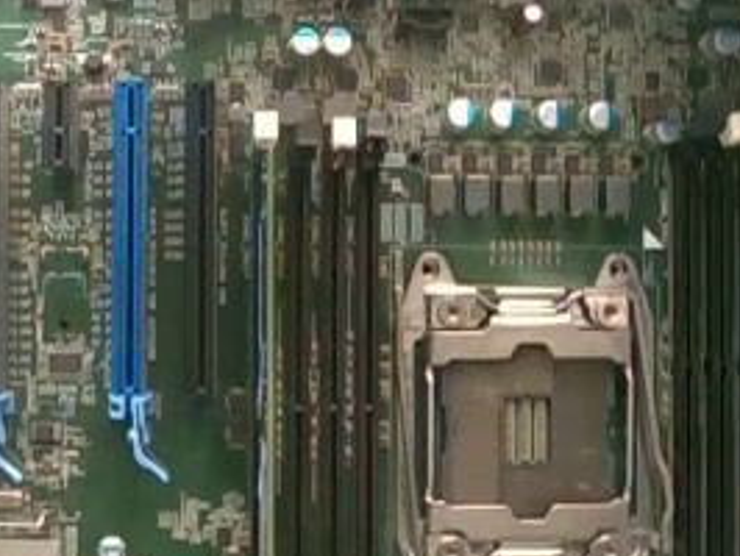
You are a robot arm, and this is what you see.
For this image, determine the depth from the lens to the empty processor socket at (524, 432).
Approximately 33.2 centimetres.
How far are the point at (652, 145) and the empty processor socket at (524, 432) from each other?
approx 9.5 centimetres
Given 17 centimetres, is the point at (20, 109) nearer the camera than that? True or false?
false
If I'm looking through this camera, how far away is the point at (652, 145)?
34.3 centimetres from the camera.
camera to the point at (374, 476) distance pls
That's 32.5 centimetres.
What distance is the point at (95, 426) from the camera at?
It's 31.7 centimetres away.
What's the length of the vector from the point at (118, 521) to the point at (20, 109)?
Approximately 12.5 centimetres.
